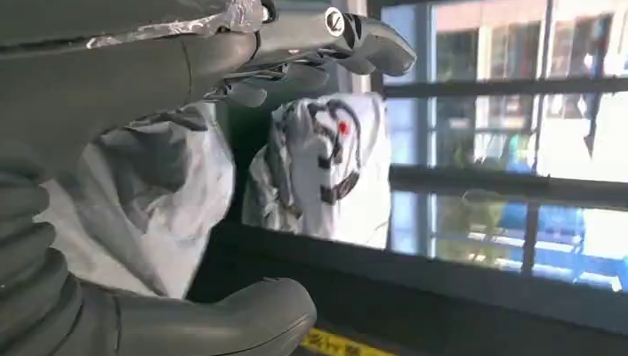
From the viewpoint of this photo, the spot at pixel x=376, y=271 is 27.8 centimeters away.
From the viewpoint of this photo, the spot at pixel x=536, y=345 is 22.6 centimeters away.
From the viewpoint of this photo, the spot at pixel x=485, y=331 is 23.9 centimeters away.
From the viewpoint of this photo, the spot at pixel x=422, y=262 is 27.4 centimeters away.
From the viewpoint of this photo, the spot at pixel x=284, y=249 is 31.9 centimeters away.
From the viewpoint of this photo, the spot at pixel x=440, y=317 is 25.1 centimeters away.
